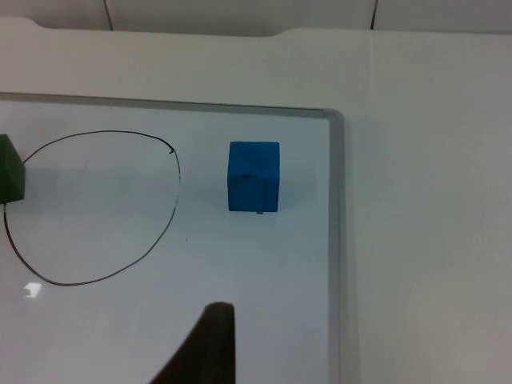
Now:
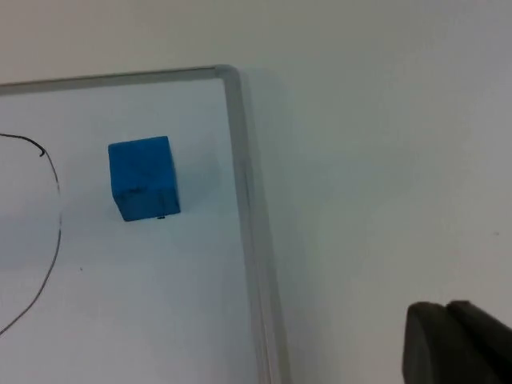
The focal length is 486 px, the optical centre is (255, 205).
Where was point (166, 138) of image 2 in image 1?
[277, 143]
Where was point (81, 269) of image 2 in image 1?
[186, 239]
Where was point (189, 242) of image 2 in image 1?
[280, 235]
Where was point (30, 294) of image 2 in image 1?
[141, 250]
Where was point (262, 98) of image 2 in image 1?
[362, 138]
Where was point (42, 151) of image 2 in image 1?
[172, 150]
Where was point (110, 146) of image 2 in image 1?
[231, 142]
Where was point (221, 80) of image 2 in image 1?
[327, 120]
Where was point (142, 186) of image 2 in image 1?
[253, 173]
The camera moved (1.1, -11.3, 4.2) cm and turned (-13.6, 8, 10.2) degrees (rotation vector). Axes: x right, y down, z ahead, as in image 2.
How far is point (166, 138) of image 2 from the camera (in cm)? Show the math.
Same point in image 1: (277, 143)
Lens distortion: small
Without the rotation = (277, 143) rotated by (13.6, -8, -10.2) degrees = (185, 23)
Disparity in y = 23 − 138 = -115 px
Pixels from centre = 23 − 205 = -182 px
Depth = (focal length × move down − pixels from centre × move ahead) / disparity = (486 × (-11.3) − (-182) × 4.2) / (-115) = (-5491.8 − (-764.4)) / (-115) = -4727.4 / (-115) = 41.1 cm
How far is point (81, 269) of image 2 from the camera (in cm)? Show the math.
Same point in image 1: (186, 239)
Lens distortion: small
Without the rotation = (186, 239) rotated by (13.6, -8, -10.2) degrees = (111, 141)
Disparity in y = 141 − 269 = -128 px
Pixels from centre = 141 − 205 = -64 px
Depth = (focal length × move down − pixels from centre × move ahead) / disparity = (486 × (-11.3) − (-64) × 4.2) / (-128) = (-5491.8 − (-268.8)) / (-128) = -5223 / (-128) = 40.8 cm
